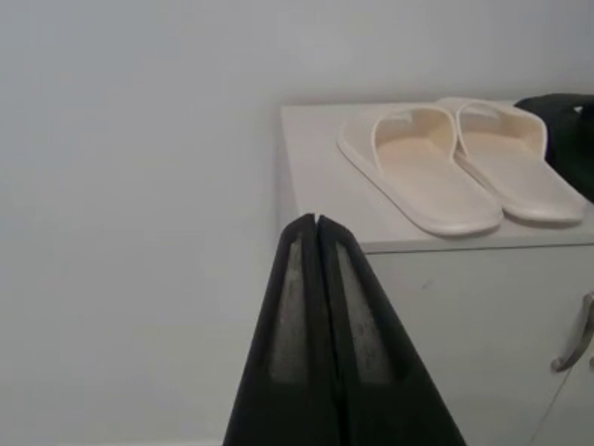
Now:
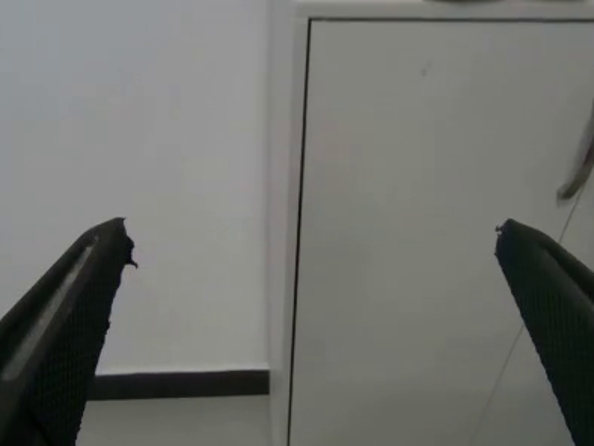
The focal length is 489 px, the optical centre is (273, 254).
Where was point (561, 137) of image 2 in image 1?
[553, 327]
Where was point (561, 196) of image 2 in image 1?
[556, 369]
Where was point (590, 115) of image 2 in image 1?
[580, 309]
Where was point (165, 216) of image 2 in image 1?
[178, 320]
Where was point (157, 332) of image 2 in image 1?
[170, 415]
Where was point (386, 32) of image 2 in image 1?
[391, 267]
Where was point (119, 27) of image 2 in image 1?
[136, 166]
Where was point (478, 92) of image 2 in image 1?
[475, 301]
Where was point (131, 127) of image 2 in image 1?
[147, 248]
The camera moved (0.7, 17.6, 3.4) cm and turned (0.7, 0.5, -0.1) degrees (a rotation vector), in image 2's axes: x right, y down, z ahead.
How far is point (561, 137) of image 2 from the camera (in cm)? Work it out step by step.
In image 1: (553, 327)
Lens distortion: small
Without the rotation = (553, 327) rotated by (-0.7, -0.5, 0.1) degrees = (548, 333)
Parallax in y = 333 − 137 = 196 px
Pixels from centre = 333 − 254 = 79 px
Depth = (focal length × move down − pixels from centre × move ahead) / parallax = (489 × 17.6 − 79 × 3.4) / 196 = (8606.4 − 268.6) / 196 = 8337.8 / 196 = 42.5 cm
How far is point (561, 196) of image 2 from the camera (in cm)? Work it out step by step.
In image 1: (556, 369)
Lens distortion: small
Without the rotation = (556, 369) rotated by (-0.7, -0.5, 0.1) degrees = (551, 375)
Parallax in y = 375 − 196 = 179 px
Pixels from centre = 375 − 254 = 121 px
Depth = (focal length × move down − pixels from centre × move ahead) / parallax = (489 × 17.6 − 121 × 3.4) / 179 = (8606.4 − 411.4) / 179 = 8195 / 179 = 45.8 cm
